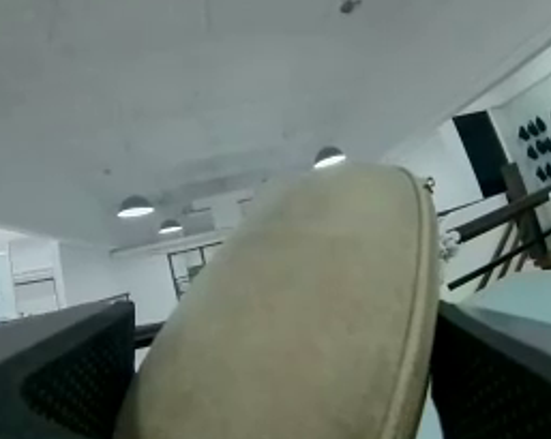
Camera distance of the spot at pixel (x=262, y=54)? Approx. 3.644 m.
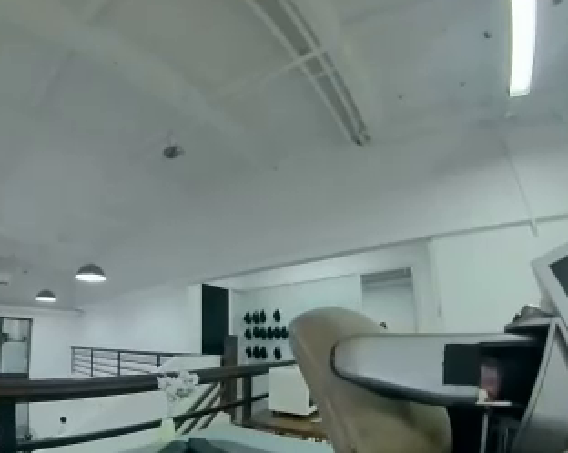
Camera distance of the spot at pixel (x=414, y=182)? Approx. 3.044 m.
